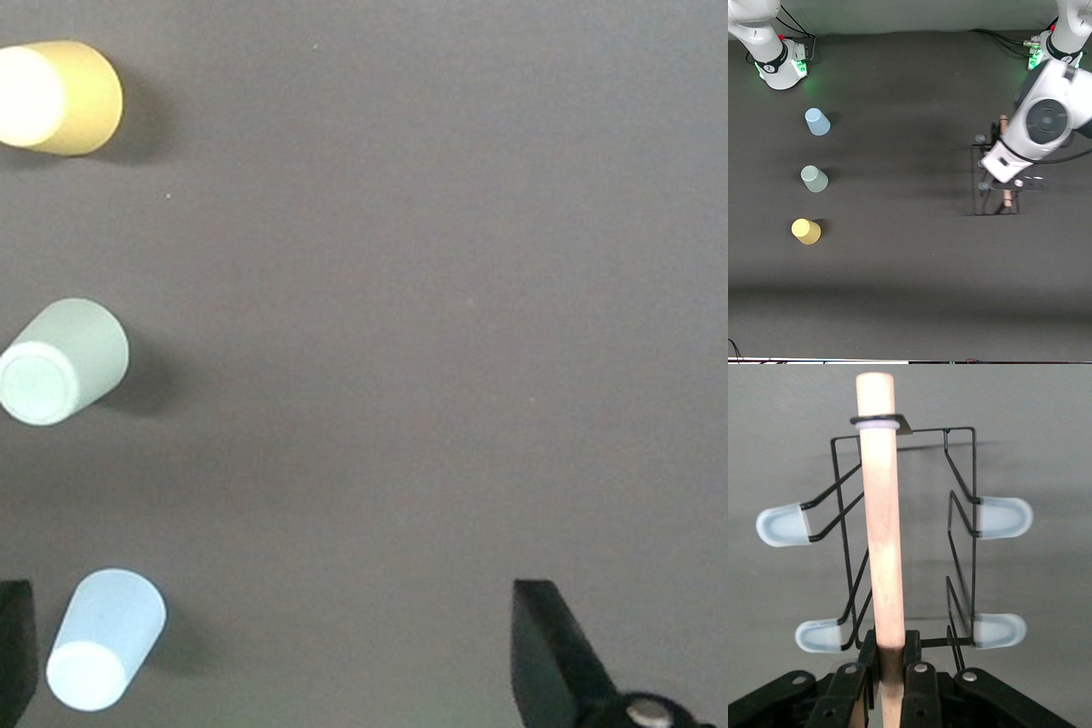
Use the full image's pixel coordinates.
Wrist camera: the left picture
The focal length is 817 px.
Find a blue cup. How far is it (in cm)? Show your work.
Position in the image: (108, 640)
Endpoints: (70, 708), (136, 576)
Apparent span = sqrt((136 - 70)^2 + (708 - 576)^2) = 148 px
Real span ≈ 10.5 cm
Distance from the camera = focal length * real span / apparent span = 817 * 10.5 / 148 = 58.0 cm
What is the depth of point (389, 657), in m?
0.653
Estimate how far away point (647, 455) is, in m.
0.598
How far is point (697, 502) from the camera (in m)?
0.605
